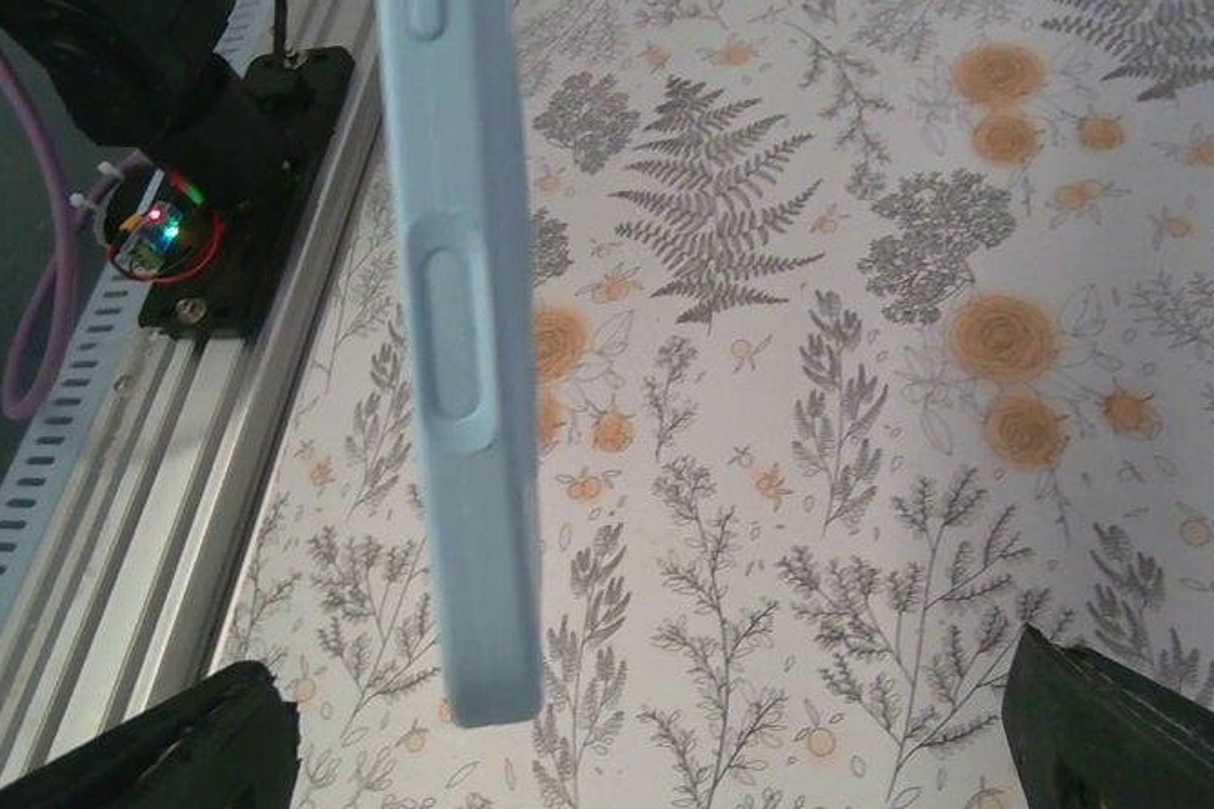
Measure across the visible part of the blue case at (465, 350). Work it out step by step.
True span ~ 1.5 cm
Edge pixels: (412, 354), (533, 345)
Span in the image = sqrt((533 - 412)**2 + (354 - 345)**2) = 121 px
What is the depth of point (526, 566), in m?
0.094
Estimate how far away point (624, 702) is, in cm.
28.5
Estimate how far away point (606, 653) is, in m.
0.294
